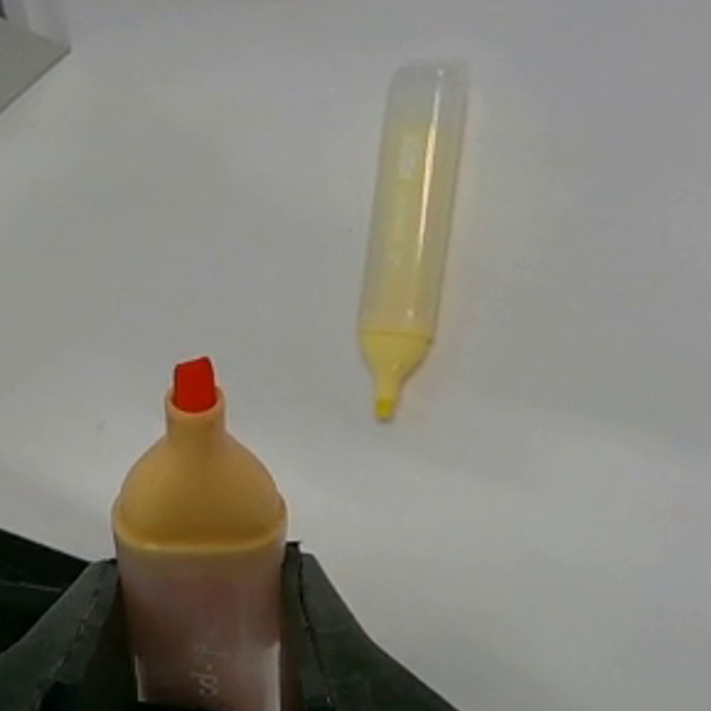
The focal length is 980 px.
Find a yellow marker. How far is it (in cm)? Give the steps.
Location: (424, 119)
Edges: (384, 420), (432, 64)
Apparent size = √((432 − 384)² + (420 − 64)²) = 359 px
Physical size ≈ 10.5 cm
Depth = focal length × physical size / apparent size = 980 × 10.5 / 359 = 28.7 cm
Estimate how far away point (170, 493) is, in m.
0.12
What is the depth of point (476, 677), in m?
0.28
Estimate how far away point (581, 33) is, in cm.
26.4
